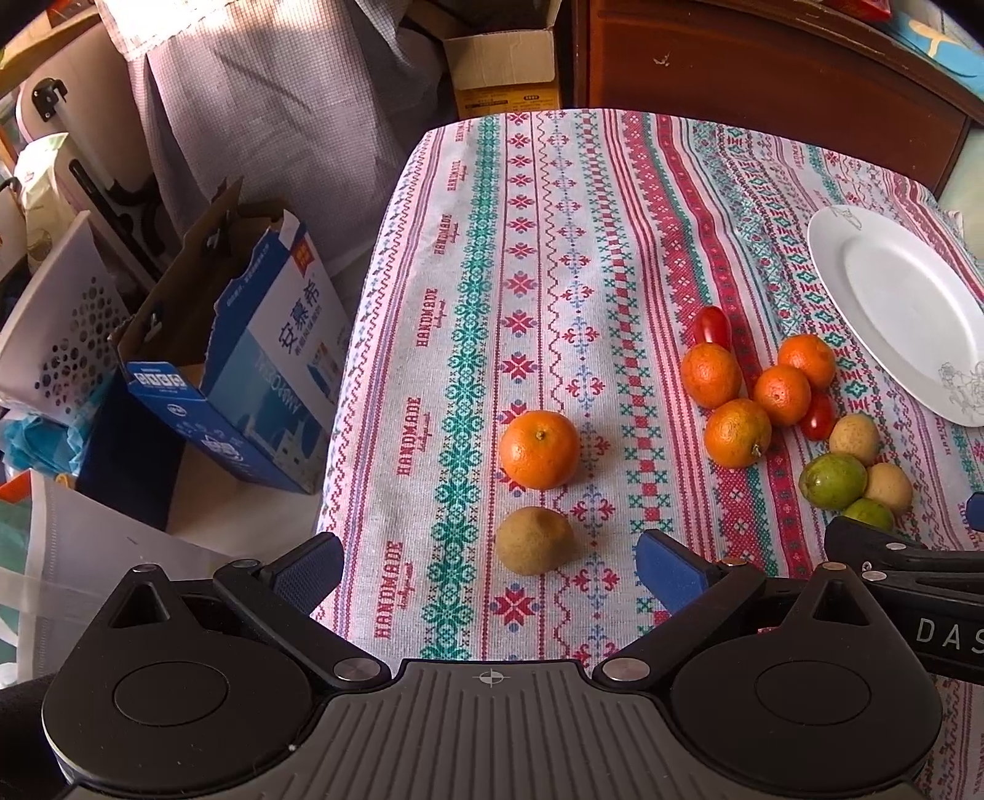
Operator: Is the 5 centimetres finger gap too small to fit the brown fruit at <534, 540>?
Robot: no
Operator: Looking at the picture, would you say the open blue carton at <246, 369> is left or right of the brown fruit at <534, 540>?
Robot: left
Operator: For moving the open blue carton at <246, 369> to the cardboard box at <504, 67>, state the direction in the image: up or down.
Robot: up
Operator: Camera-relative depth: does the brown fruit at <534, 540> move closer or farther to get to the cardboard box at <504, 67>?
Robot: farther
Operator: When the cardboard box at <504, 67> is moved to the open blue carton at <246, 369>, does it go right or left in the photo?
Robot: left
